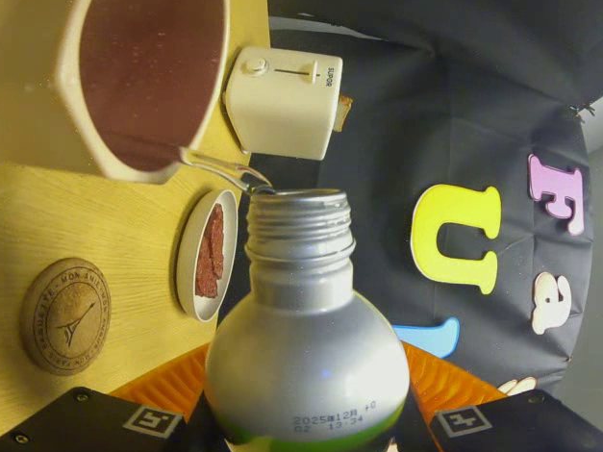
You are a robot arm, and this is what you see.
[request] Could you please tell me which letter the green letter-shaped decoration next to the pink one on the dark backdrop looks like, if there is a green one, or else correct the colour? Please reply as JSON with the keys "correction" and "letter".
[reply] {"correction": "The large letter near the pink one is yellow, not green.", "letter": "U"}
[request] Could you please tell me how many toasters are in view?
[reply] There is one toaster in view.
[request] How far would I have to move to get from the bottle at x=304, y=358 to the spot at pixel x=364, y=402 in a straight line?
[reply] Approximately 24 mm
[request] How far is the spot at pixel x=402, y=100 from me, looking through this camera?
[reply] Approximately 811 mm
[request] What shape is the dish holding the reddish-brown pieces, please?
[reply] An elongated oval.
